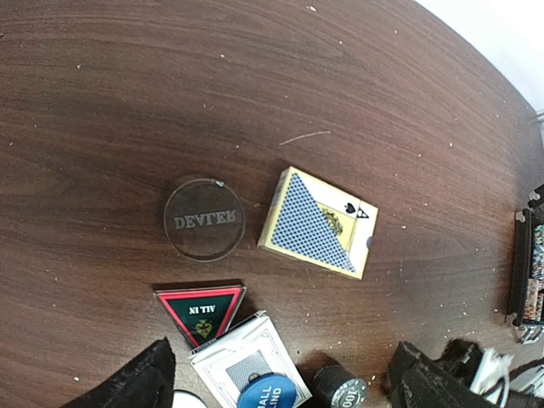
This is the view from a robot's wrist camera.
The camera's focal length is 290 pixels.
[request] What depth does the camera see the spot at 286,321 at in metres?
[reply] I'd estimate 0.224 m.
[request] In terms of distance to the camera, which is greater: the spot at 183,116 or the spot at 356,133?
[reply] The farther one is the spot at 356,133.
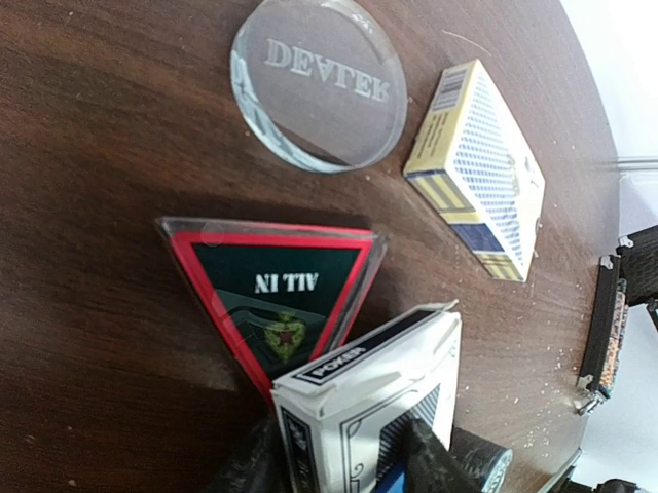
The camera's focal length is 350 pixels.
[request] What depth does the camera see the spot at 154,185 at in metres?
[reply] I'd estimate 0.073 m.
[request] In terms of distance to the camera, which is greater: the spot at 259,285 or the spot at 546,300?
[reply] The farther one is the spot at 546,300.
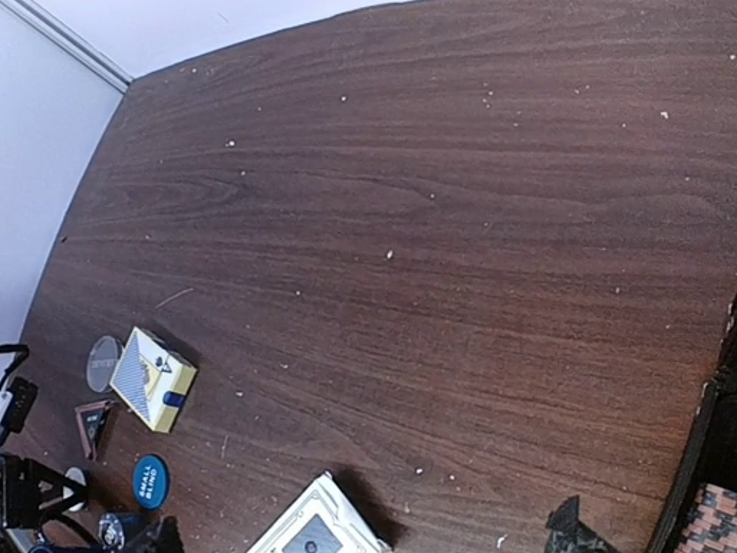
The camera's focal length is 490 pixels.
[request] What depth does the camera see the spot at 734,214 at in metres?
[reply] I'd estimate 0.242 m.
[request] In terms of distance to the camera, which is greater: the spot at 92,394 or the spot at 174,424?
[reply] The farther one is the spot at 92,394.
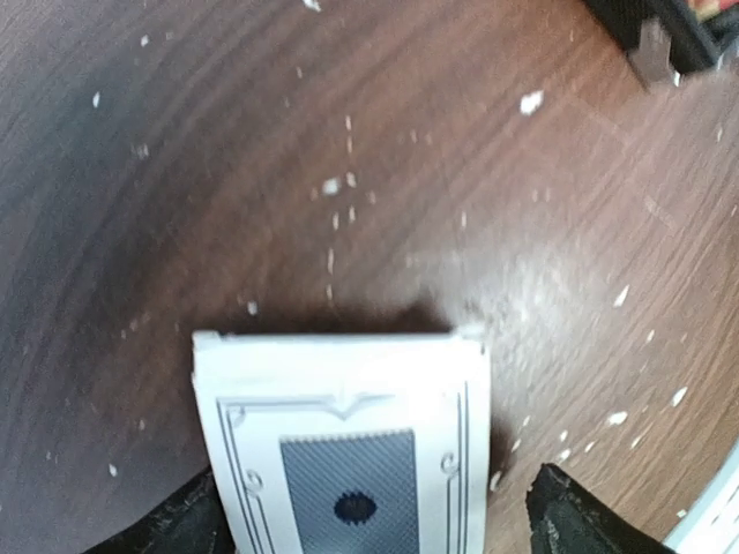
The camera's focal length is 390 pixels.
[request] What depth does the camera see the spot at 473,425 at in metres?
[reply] I'd estimate 0.084 m.
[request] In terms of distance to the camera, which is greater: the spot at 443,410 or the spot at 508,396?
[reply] The farther one is the spot at 508,396.
